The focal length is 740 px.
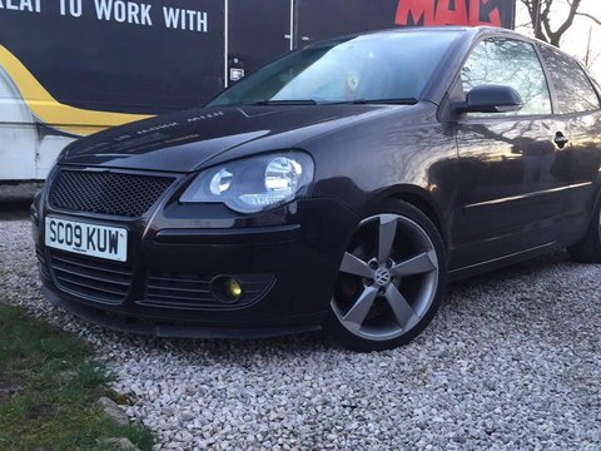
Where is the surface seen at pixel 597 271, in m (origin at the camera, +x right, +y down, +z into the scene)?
(2.17, 0.33, 5.37)

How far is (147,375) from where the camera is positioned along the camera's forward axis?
10.3 ft

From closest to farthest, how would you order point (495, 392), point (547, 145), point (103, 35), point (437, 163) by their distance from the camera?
1. point (495, 392)
2. point (437, 163)
3. point (547, 145)
4. point (103, 35)

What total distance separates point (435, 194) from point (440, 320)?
739mm

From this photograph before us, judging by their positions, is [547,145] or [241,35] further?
[241,35]

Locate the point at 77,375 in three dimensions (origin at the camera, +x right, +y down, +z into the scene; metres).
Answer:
(-0.91, 0.61, 3.05)

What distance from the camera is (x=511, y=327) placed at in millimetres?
3940

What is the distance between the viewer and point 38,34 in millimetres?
7373

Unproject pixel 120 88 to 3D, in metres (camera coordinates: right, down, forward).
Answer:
(-1.90, -1.45, 7.93)

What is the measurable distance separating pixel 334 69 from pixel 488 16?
22.6 ft

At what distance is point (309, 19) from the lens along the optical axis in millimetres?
8820

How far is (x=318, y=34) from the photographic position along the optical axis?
8.94 m

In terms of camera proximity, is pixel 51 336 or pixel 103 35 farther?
pixel 103 35

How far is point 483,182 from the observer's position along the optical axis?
13.3 feet

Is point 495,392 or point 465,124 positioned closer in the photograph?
point 495,392

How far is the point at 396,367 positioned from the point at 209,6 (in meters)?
6.03

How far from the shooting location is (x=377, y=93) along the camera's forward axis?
13.2 feet

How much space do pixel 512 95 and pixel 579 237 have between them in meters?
1.86

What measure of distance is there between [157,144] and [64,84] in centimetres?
467

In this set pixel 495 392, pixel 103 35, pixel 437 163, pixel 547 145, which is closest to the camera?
pixel 495 392

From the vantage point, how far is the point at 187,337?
3.26 m

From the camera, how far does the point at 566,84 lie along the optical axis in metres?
5.27

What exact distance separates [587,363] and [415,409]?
3.44ft
